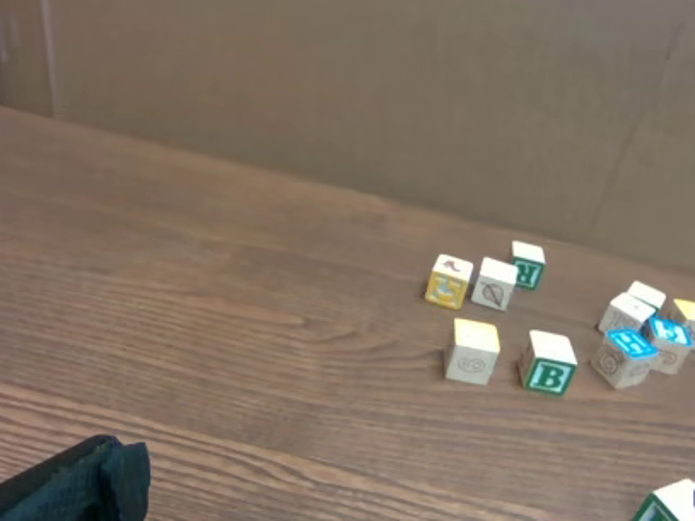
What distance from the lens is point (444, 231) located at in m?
0.584

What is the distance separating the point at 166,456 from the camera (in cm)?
29.3

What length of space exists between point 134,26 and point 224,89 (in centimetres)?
12.0

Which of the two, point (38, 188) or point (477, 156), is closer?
point (38, 188)

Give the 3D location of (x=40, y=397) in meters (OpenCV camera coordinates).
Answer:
(-0.166, 0.074, 0.315)

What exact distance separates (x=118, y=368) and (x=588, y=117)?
49.0cm

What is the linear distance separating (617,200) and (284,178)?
37.1cm

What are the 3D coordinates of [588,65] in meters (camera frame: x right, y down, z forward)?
(0.240, -0.195, 0.535)

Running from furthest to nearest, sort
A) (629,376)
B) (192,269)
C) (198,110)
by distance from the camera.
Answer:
1. (198,110)
2. (192,269)
3. (629,376)

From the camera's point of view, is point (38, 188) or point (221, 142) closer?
point (38, 188)

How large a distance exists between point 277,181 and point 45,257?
0.254 m

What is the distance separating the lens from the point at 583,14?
516mm

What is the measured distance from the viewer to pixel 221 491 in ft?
0.918

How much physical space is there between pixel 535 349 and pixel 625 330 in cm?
9.4

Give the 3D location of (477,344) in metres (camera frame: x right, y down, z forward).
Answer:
(0.087, 0.056, 0.365)

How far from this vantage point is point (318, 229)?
21.23 inches

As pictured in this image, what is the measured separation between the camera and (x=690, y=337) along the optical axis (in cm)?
45.0

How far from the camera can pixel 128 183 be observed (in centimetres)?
55.9

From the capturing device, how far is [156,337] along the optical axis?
0.372m

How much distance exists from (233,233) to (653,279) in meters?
0.439

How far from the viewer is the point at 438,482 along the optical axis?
301 mm

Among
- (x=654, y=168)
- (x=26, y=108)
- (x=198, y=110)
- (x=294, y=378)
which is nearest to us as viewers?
(x=294, y=378)

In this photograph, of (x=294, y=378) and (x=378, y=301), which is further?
(x=378, y=301)
